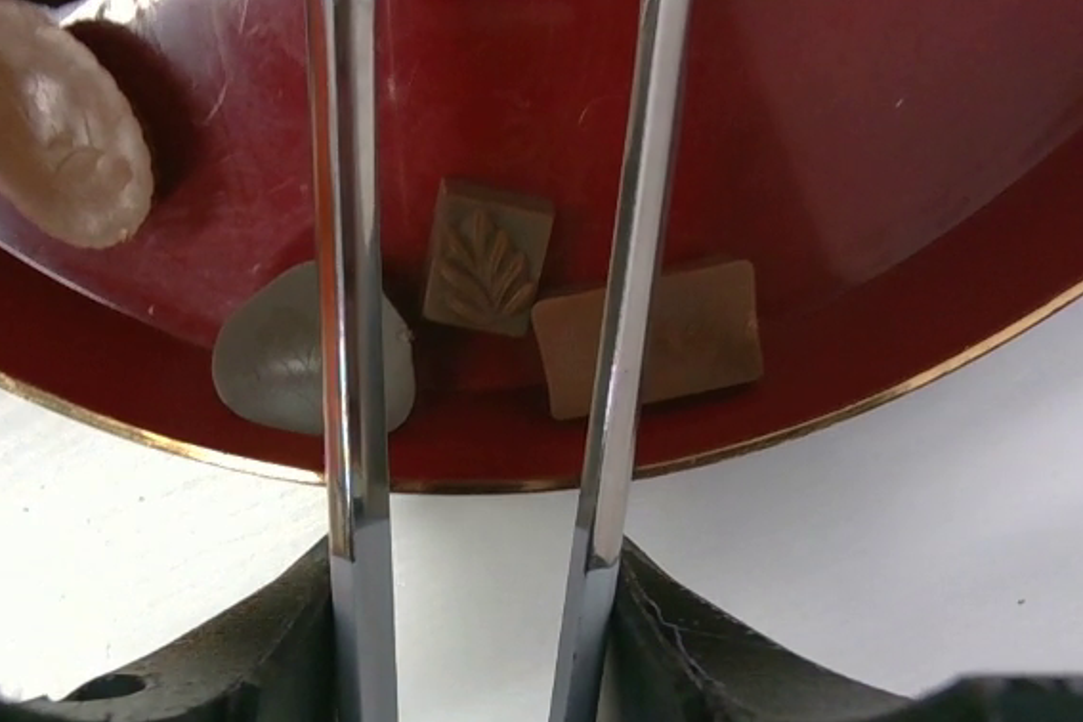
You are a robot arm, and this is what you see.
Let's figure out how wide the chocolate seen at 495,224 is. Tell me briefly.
1.8 cm wide.
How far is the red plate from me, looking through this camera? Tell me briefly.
Estimated at 13.7 cm.
